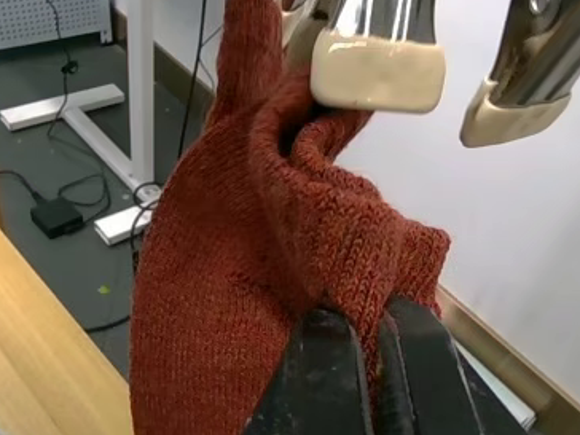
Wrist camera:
the spot at pixel x=228, y=13 range from camera: 14.3 centimeters
depth at the spot at pixel x=408, y=309: 8.3 centimeters
greater camera distance (the spot at pixel x=553, y=397, the spot at pixel x=431, y=327): The spot at pixel x=553, y=397
distance from the spot at pixel x=295, y=153 to the spot at pixel x=228, y=13: 5.2 centimeters
depth of the spot at pixel x=317, y=174: 10.2 centimeters
